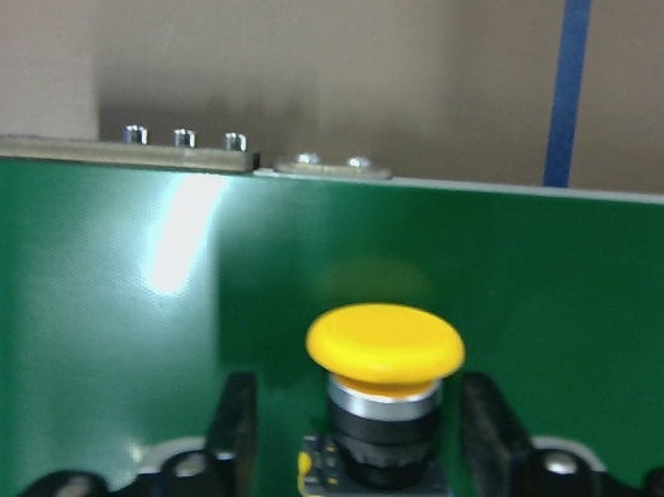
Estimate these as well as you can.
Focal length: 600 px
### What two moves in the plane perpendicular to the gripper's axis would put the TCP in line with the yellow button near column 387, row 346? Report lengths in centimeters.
right by 0.5cm; up by 1.7cm

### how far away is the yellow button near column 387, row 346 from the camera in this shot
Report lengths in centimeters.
15.4cm

